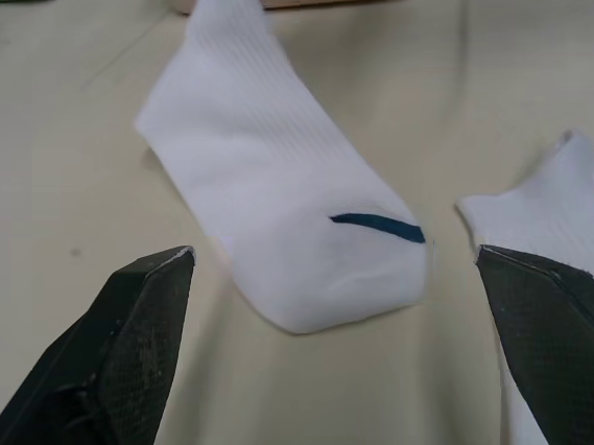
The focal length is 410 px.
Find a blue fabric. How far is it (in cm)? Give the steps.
Position in the image: (381, 224)
Edge pixels: (341, 215), (423, 235)
Apparent size = sqrt((423 - 341)^2 + (235 - 215)^2) = 84 px
Physical size: about 3.5 cm
Distance = focal length * physical size / apparent size = 410 * 3.5 / 84 = 17.1 cm
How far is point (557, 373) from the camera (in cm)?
7.0
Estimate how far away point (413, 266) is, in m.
0.163
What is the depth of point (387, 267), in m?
0.164
